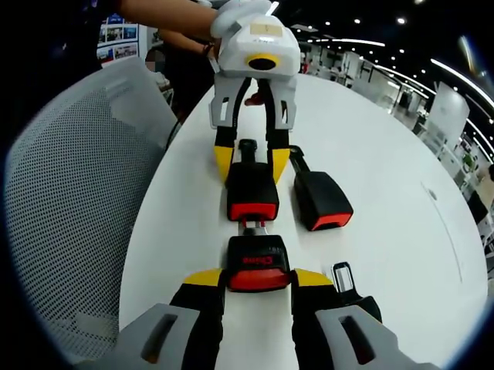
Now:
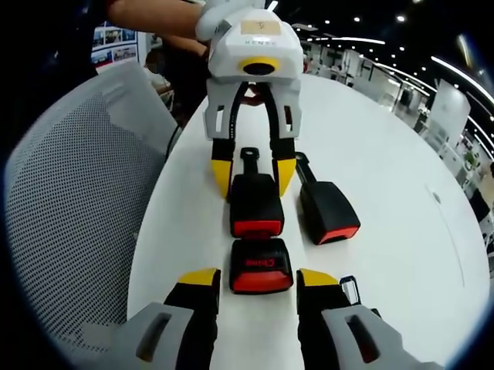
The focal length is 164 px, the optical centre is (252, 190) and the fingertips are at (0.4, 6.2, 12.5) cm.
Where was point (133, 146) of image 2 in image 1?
[132, 139]
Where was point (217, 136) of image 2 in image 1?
[221, 124]
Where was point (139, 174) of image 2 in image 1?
[137, 167]
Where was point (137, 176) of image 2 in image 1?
[135, 169]
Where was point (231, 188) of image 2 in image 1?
[230, 174]
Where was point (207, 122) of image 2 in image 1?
[212, 112]
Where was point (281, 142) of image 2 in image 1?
[276, 132]
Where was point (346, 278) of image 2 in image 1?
[339, 264]
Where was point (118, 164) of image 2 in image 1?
[117, 156]
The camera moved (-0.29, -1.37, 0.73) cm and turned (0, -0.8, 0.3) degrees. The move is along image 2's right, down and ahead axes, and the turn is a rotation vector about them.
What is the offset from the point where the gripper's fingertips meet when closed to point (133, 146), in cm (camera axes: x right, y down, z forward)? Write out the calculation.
Match in image 1: (132, 139)
Lens distortion: too large to triangulate
Depth by eye ≈ 20.1 cm
Right of the camera ≈ -18.7 cm
Down from the camera ≈ -7.1 cm
From the fingertips = (right, down, depth) - fingertips = (-18.7, -7.1, 20.1) - (0.4, 6.2, 12.5) = (-19.1, -13.3, 7.6) cm
Between the fingers? no
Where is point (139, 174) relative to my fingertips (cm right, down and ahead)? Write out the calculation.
Match in image 1: (137, 167)
Lens distortion: too large to triangulate
Depth by eye ≈ 20.8 cm
Right of the camera ≈ -17.4 cm
Down from the camera ≈ -2.5 cm
From the fingertips = (right, down, depth) - fingertips = (-17.4, -2.5, 20.8) - (0.4, 6.2, 12.5) = (-17.8, -8.7, 8.3) cm
Between the fingers? no
